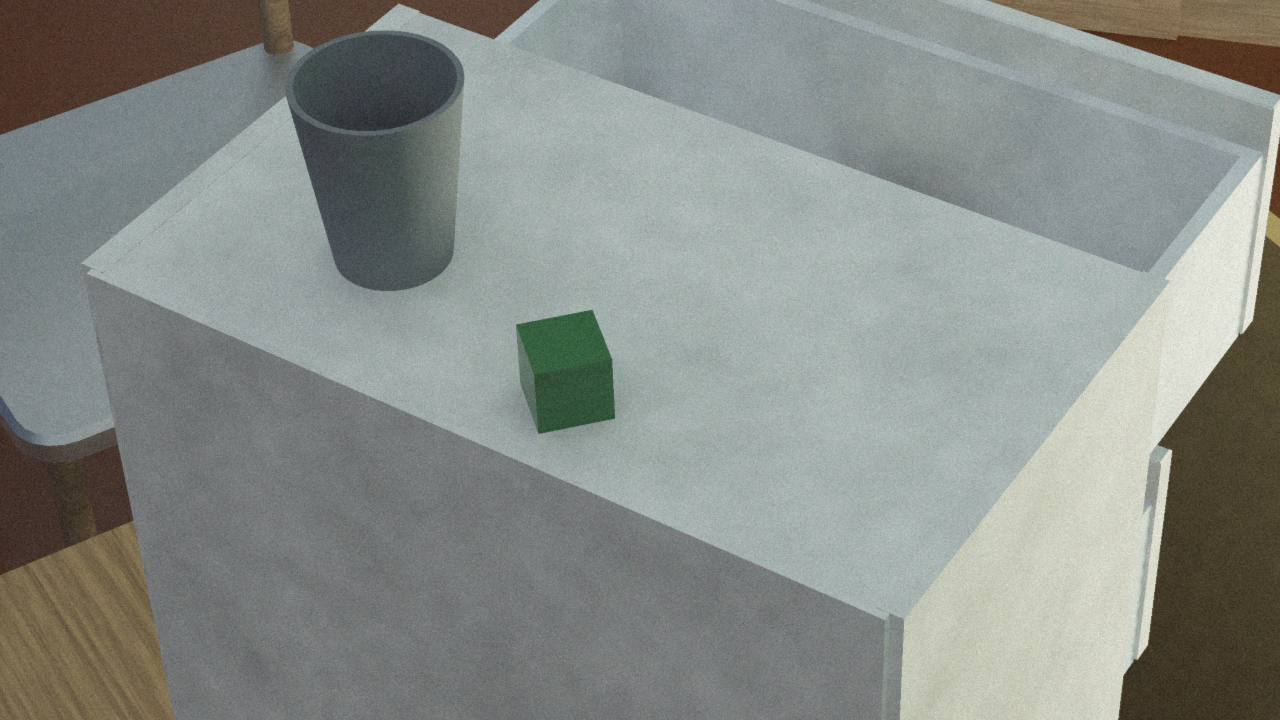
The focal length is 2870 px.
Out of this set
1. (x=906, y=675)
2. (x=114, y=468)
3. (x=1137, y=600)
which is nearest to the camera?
(x=906, y=675)

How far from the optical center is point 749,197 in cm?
124.6

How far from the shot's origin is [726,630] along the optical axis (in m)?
1.113

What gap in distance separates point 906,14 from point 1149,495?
10.26 inches

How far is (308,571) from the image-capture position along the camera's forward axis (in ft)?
4.133

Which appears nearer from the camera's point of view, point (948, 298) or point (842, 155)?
point (948, 298)

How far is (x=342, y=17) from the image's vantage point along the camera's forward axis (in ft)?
11.597

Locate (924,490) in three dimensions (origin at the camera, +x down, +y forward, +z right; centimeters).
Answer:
(5.0, 110.5, 11.0)

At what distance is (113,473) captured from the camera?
9.611 ft

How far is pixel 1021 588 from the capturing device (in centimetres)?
116.6

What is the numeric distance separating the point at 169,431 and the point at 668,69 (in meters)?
0.377

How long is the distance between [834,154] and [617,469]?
0.395 m

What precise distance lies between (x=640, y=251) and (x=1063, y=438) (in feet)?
0.659

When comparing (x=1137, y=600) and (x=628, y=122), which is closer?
(x=628, y=122)

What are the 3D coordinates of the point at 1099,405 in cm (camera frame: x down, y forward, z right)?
(1.9, 117.0, 18.7)

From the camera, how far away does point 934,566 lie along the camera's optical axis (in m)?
1.074

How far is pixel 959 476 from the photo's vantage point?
1.111 metres

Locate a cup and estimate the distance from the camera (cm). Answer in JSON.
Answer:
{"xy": [382, 172], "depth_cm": 115.4}
